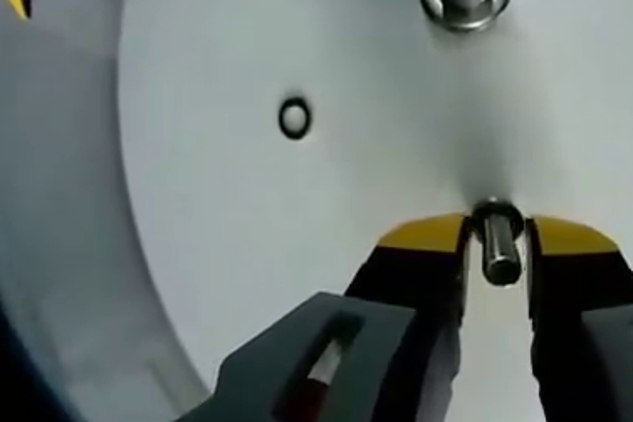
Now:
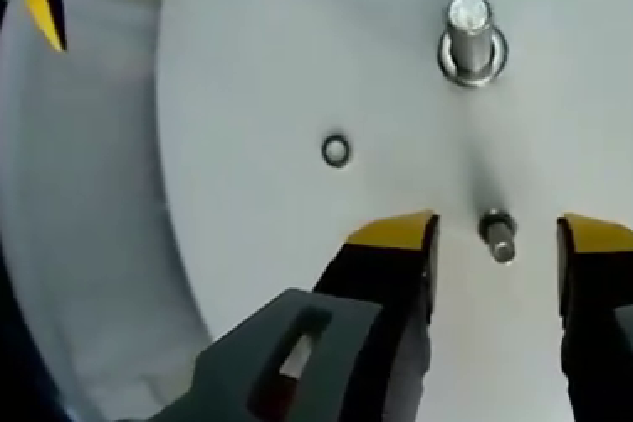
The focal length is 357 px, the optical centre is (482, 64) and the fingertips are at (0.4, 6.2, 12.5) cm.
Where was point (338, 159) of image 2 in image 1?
[297, 128]
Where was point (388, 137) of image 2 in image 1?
[360, 101]
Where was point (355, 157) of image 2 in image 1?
[316, 125]
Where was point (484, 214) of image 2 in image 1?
[480, 200]
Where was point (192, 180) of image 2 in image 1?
[149, 158]
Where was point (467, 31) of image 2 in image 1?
out of view
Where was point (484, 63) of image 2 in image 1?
out of view
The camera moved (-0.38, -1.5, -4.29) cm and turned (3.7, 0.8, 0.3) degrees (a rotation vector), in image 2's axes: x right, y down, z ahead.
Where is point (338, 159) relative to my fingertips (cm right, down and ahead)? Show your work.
Same point in image 1: (297, 128)
Lens distortion: large, but it mostly cancels out here
Without the rotation = (297, 128) rotated by (-3.7, -0.8, -0.3) degrees = (288, 154)
Shift in x = 288 - 338 = -50 px
Pixels from centre = 288 - 482 = -194 px
Depth = (focal length × move right - pixels from centre × move ahead) / shift = (357 × (-0.38) - (-194) × (-4.29)) / (-50) = (-135.66 - 832.26) / (-50) = -967.92 / (-50) = 19.4 cm
Right of the camera ≈ -8.5 cm
Down from the camera ≈ 5.6 cm
Offset = (right, down, depth) - fingertips = (-8.5, 5.6, 19.4) - (0.4, 6.2, 12.5) = (-8.9, -0.6, 6.9) cm
If I closed now, would that point be between the fingertips? no
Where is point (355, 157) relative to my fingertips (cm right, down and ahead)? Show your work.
Same point in image 1: (316, 125)
Lens distortion: large, but it mostly cancels out here
Without the rotation = (316, 125) rotated by (-3.7, -0.8, -0.3) degrees = (308, 150)
Shift in x = 308 - 355 = -47 px
Pixels from centre = 308 - 482 = -174 px
Depth = (focal length × move right - pixels from centre × move ahead) / shift = (357 × (-0.38) - (-174) × (-4.29)) / (-47) = (-135.66 - 746.46) / (-47) = -882.12 / (-47) = 18.8 cm
Right of the camera ≈ -7.2 cm
Down from the camera ≈ 5.2 cm
Offset = (right, down, depth) - fingertips = (-7.2, 5.2, 18.8) - (0.4, 6.2, 12.5) = (-7.6, -1.0, 6.3) cm
If I closed now, would that point be between the fingertips? no
